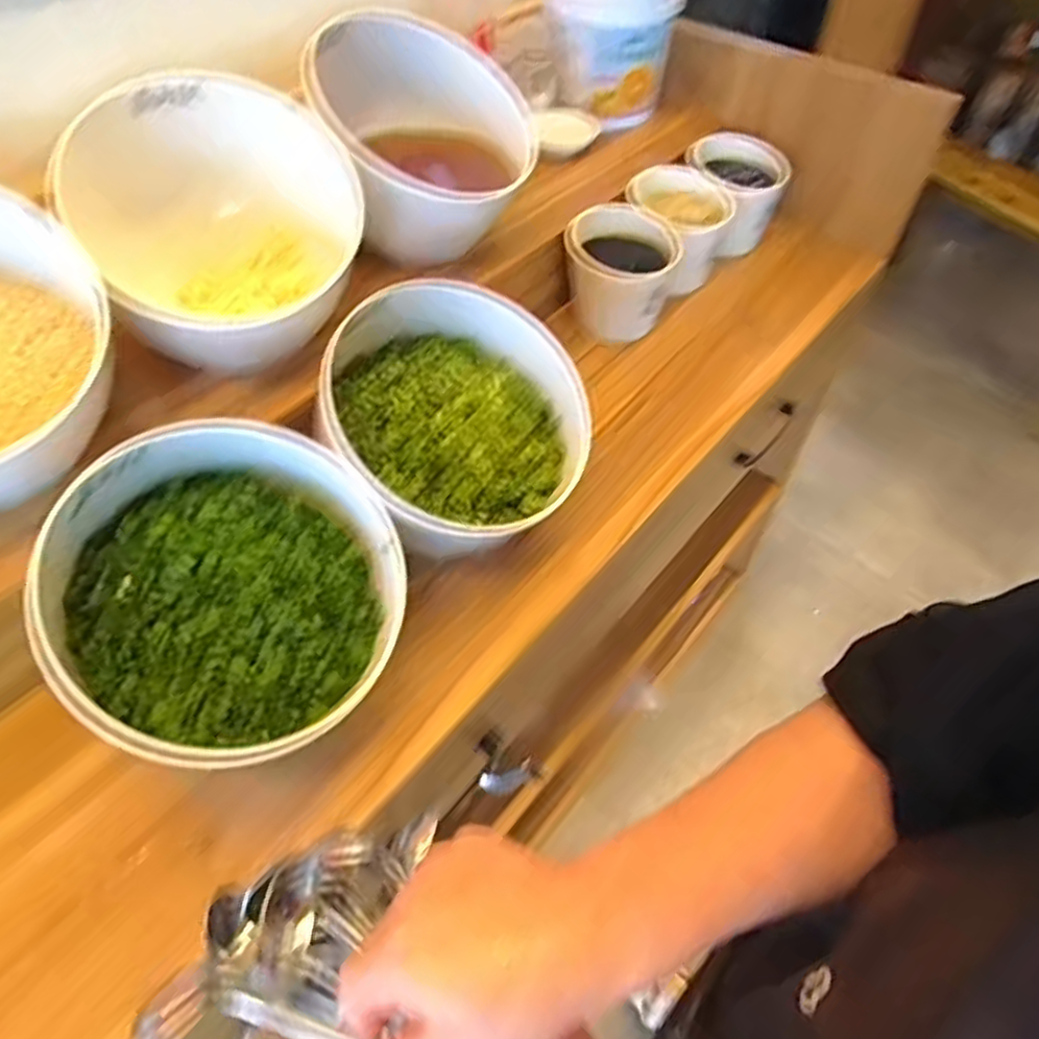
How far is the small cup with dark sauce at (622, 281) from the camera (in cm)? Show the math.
Edges: (622, 202), (622, 344)
True span ≈ 15.7 cm
Span in the image = 344 − 202 = 142 px
Focal length ≈ 720 px
Depth = focal length × true span ÷ span in the image = 720 × 15.7 ÷ 142 = 79.6 cm
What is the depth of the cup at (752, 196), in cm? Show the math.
Edges: (731, 131), (731, 259)
True span ≈ 16.1 cm
Span in the image = 259 − 131 = 128 px
Depth = focal length × true span ÷ span in the image = 720 × 16.1 ÷ 128 = 90.6 cm
